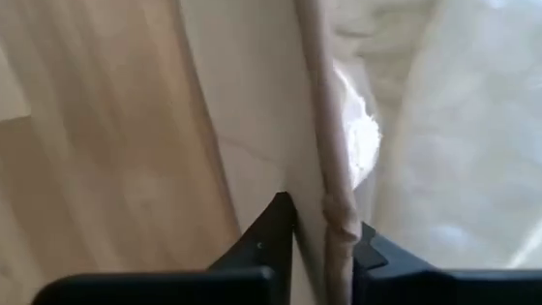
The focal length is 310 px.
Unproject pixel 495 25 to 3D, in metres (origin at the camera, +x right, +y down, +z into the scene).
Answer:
(0.230, -0.130, 0.315)

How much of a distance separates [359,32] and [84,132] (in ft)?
0.788

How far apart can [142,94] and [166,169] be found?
6.1 cm

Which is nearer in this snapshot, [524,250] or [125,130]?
[125,130]

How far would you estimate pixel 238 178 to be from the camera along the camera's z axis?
0.257m

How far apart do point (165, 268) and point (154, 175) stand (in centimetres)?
8.1

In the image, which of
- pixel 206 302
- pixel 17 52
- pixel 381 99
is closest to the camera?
pixel 206 302

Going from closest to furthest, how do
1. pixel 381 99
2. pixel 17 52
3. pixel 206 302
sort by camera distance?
1. pixel 206 302
2. pixel 17 52
3. pixel 381 99

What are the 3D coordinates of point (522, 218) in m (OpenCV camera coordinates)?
(0.291, 0.076, 0.354)

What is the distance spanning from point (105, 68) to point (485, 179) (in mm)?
384

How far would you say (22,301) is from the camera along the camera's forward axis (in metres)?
0.234

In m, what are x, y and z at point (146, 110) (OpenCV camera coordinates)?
(-0.094, -0.032, 0.239)

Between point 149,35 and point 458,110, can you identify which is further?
point 458,110

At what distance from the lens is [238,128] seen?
0.762 feet

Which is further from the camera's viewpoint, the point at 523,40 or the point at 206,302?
the point at 523,40

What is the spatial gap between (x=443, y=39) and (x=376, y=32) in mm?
75

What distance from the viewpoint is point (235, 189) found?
26.5 cm

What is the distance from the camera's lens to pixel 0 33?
202 millimetres

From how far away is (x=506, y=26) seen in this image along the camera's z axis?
1.042 ft

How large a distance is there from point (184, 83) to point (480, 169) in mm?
319

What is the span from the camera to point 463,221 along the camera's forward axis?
33.9cm

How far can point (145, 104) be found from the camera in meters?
0.238

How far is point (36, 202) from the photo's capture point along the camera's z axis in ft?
0.740
